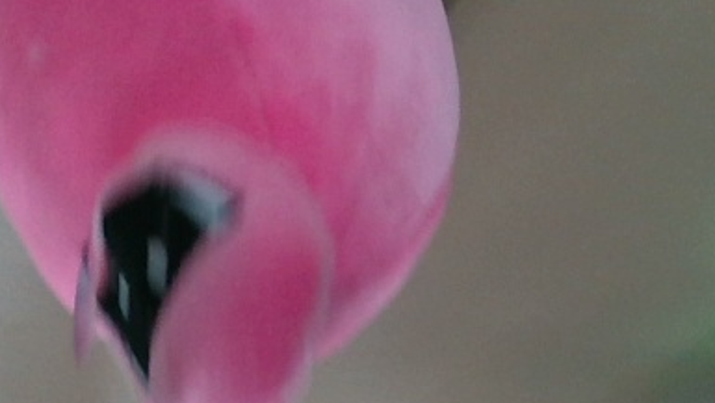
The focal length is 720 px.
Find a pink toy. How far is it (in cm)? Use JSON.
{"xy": [212, 88], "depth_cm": 16.2}
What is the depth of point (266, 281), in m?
0.148
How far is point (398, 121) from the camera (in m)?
0.191
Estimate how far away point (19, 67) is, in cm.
17.9
